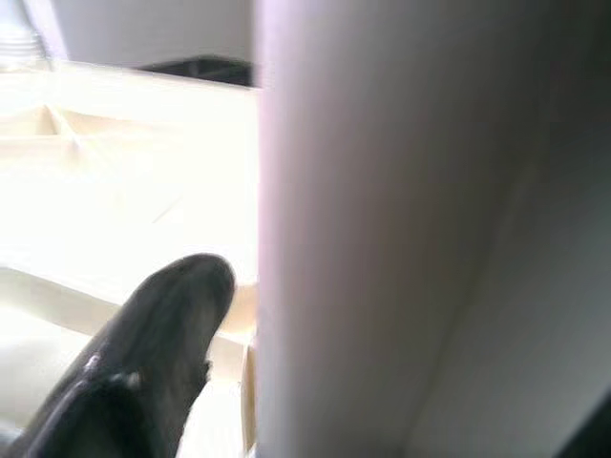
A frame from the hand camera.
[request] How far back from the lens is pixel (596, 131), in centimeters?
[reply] 5.7 cm
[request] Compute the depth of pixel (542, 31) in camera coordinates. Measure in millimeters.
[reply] 54 mm
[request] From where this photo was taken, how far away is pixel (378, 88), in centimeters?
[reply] 6.6 cm
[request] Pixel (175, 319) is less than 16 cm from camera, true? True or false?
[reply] true
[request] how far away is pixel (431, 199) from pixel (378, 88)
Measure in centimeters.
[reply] 2.1 cm
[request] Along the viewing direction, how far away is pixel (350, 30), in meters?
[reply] 0.067 m
